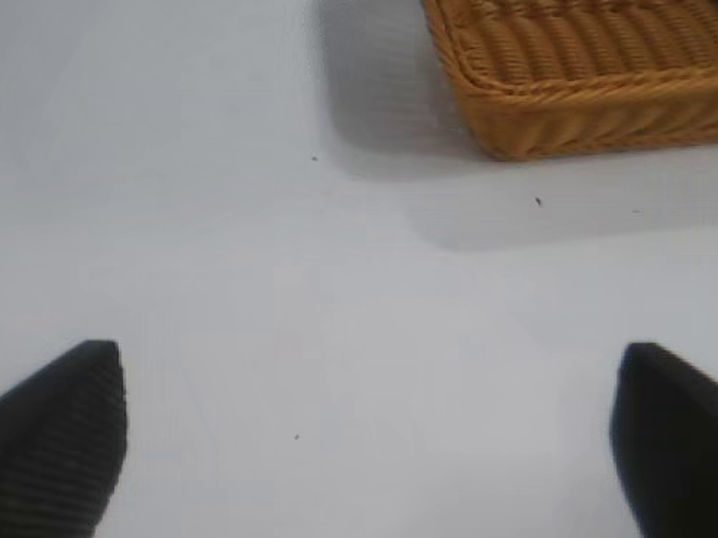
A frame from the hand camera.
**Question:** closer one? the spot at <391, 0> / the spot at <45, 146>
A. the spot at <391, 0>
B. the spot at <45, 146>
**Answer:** B

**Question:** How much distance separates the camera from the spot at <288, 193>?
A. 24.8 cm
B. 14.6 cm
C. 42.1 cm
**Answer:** C

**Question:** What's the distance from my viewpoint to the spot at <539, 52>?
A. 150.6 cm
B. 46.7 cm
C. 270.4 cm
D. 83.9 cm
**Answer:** B

